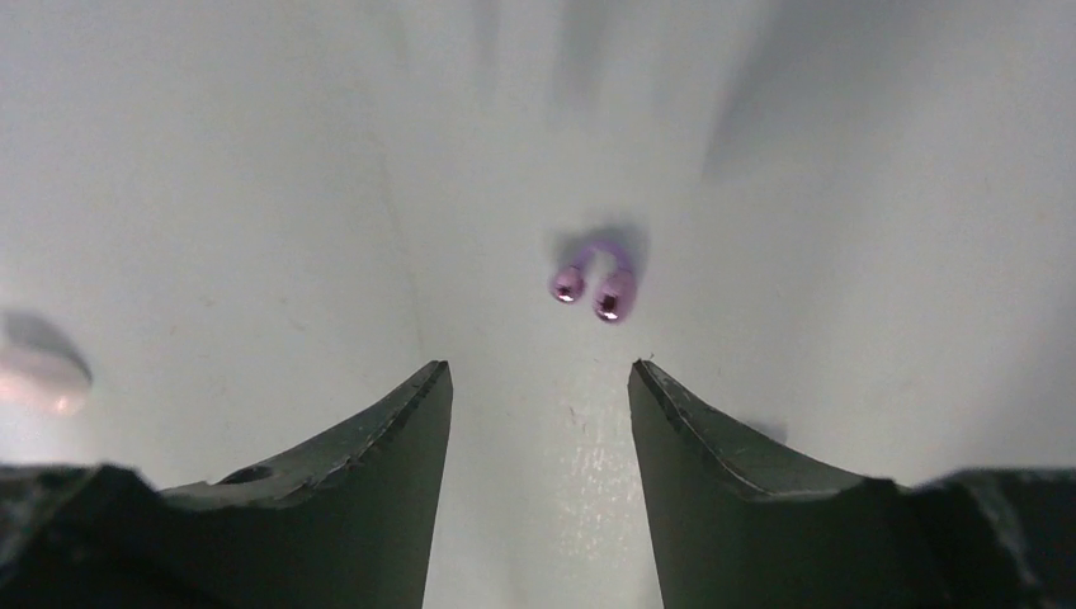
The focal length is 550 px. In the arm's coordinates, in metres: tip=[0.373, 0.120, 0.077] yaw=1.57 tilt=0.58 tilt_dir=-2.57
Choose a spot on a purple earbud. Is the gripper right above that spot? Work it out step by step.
Purple earbud: at (614, 301)
Spot straight below the gripper: (595, 293)
Gap right in the image ≈ 0.007 m
Gap up in the image ≈ -0.002 m
Image right, in the arm's axes = (cos(yaw), sin(yaw)) = (cos(1.57), sin(1.57)) = (0.001, 1.000)
Image up, in the arm's axes = (-sin(yaw), cos(yaw)) = (-1.000, 0.001)
Move = gap right * image right + gap up * image up = 0.007 * (0.001, 1.000) + (-0.002) * (-1.000, 0.001) = (0.002, 0.007) m
New position = tip + move = (0.373, 0.120) + (0.002, 0.007) = (0.375, 0.127) m
Length of the move = sqrt(0.002^2 + 0.007^2) = 0.007 m
Lined up (within 0.02 m)? 0.007 < 0.02, so yes
